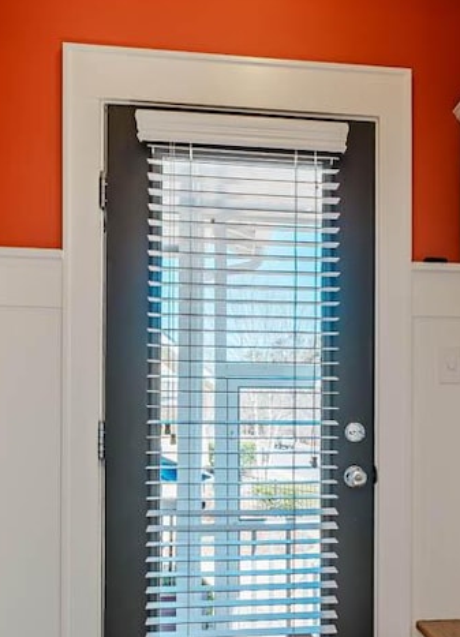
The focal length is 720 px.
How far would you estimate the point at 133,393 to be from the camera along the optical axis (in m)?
2.31

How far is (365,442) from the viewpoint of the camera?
91.5 inches

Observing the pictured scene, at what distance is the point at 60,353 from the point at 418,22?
1.63 m

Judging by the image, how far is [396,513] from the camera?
2.28m

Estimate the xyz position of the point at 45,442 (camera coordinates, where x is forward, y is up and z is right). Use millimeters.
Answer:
(2266, -391, -569)

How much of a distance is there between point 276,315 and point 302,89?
0.74 meters

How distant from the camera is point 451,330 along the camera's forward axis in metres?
2.38

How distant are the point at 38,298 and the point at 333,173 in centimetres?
103

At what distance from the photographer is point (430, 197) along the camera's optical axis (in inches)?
97.0

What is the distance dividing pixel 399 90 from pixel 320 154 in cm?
35

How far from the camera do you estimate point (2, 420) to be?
7.44 feet

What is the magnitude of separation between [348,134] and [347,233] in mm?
330

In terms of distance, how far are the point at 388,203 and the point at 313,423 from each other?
77cm

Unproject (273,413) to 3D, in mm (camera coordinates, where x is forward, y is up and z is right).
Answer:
(2303, -310, 142)

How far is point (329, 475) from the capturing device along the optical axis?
2.30 m

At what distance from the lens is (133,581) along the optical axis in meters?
2.23

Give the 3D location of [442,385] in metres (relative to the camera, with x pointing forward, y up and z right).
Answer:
(2.36, -0.22, 0.72)

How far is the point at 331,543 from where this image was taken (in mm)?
2272
